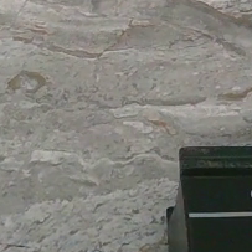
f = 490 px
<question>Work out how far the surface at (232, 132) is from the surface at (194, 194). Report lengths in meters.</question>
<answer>The distance is about 0.066 m.</answer>
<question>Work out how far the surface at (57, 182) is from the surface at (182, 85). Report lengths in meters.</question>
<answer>The distance is about 0.066 m.</answer>
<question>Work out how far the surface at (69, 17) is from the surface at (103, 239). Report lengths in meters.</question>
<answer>The distance is about 0.106 m.</answer>
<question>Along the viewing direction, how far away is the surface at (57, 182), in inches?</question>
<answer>The depth is 7.0 in.</answer>
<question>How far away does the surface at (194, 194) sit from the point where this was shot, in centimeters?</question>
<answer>The camera is 13.0 cm from the surface at (194, 194).</answer>
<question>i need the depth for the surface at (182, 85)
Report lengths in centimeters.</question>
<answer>The surface at (182, 85) sits about 20.2 cm away.</answer>
